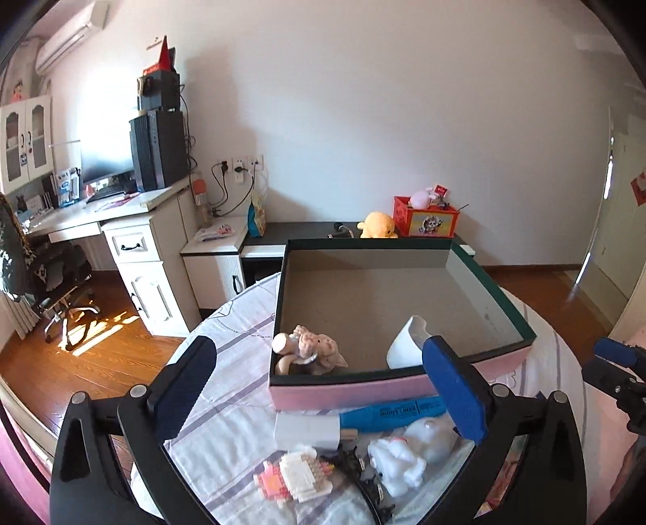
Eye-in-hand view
depth of the pink-sided box @ column 404, row 307
Give it in centimeters. roughly 31.7 cm
How far away does point column 244, row 67 sit from the point where this was shot? Give it in centimeters. roughly 93.4 cm
How far off is the blue marker @ column 396, row 412 from whoever took this picture? Give it in centimeters. roughly 18.4 cm
Estimate the real-world distance between the pink-sided box @ column 404, row 307 and the pig figurine @ column 311, row 349. Give it in centimeters. roughly 17.7 cm
Find how much deeper point column 191, row 200 is than point column 407, row 390 in this image. Give it in centimeters. roughly 92.5 cm
I want to know how far the pig figurine @ column 311, row 349 is from the camera. Give it in centimeters. roughly 18.9 cm
am i right that point column 226, row 450 is further from camera than point column 388, row 121
Reply YES or NO. NO
